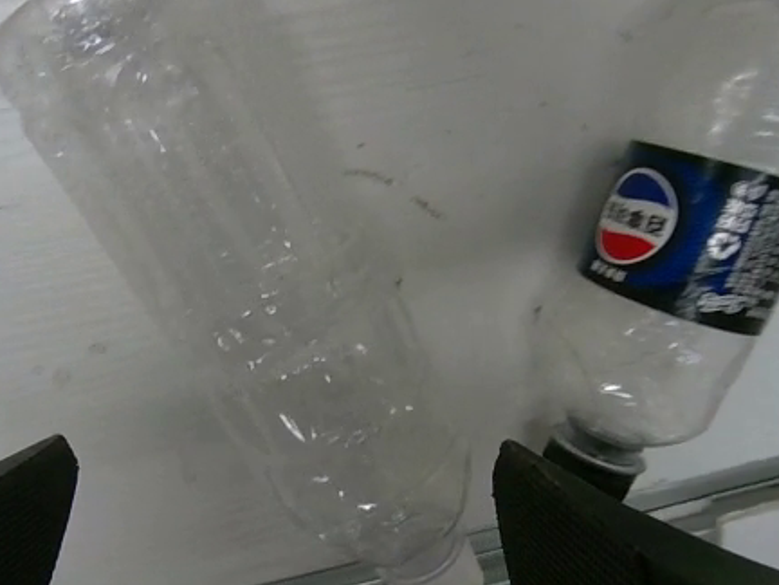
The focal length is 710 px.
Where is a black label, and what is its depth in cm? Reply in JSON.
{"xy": [702, 237], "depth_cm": 18.3}
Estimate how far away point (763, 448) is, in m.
0.283
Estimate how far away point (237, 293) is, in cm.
22.8
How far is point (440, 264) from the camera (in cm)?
23.4
